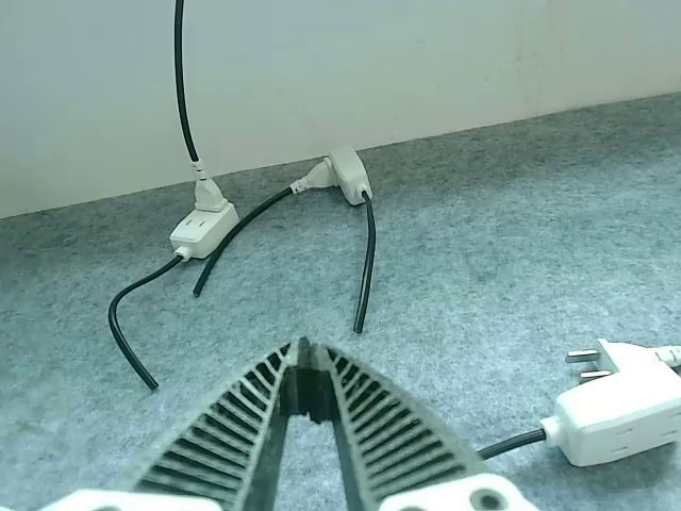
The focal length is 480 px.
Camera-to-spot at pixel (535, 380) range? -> 23.0 centimeters.
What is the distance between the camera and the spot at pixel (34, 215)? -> 43.5 centimeters.
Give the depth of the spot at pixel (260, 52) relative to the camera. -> 38.7 centimeters.
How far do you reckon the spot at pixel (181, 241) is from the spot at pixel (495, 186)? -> 23.4 centimeters.
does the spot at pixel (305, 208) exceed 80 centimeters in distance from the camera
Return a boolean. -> False
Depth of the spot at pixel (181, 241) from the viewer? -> 33.8 centimeters.
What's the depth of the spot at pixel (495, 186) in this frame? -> 36.5 centimeters.
